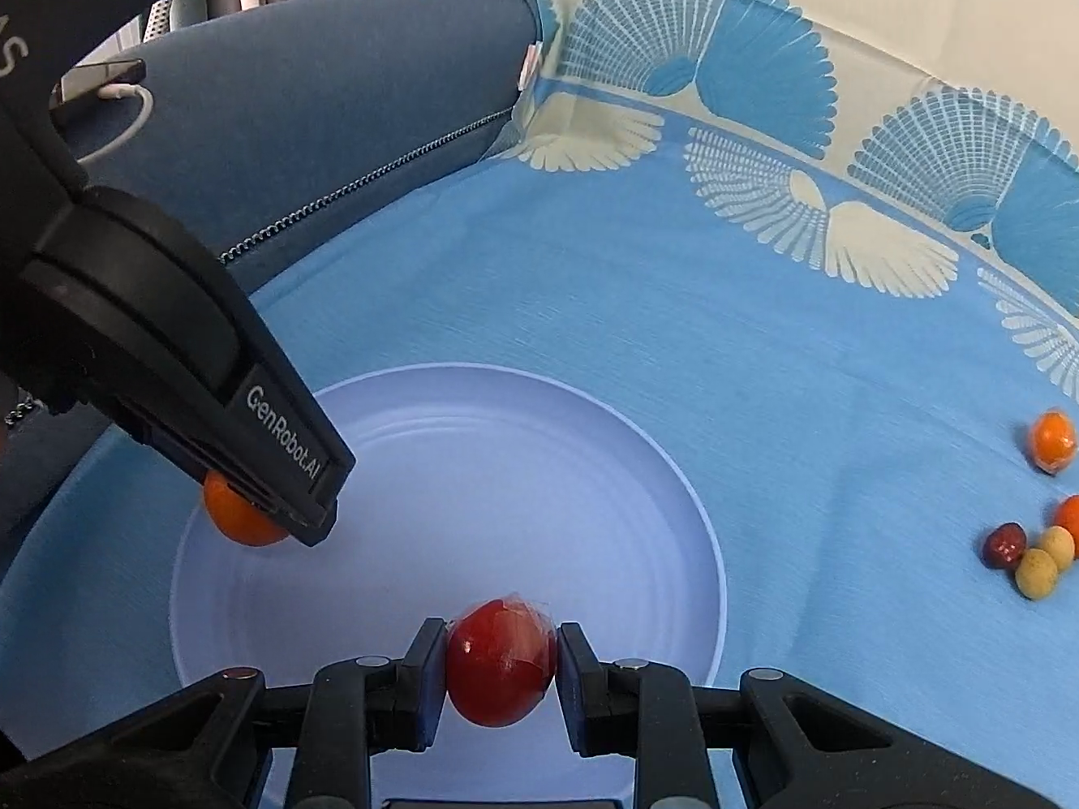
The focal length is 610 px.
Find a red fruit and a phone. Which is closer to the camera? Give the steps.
Red fruit: pixel (501, 654), depth ≈ 12.3 cm
Phone: pixel (73, 94), depth ≈ 18.0 cm
Depths: 12.3 < 18.0
Closer: red fruit
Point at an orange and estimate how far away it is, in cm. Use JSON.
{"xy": [240, 522], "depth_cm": 18.4}
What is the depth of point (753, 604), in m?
0.23
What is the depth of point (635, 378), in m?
0.31
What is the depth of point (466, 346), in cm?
31.4
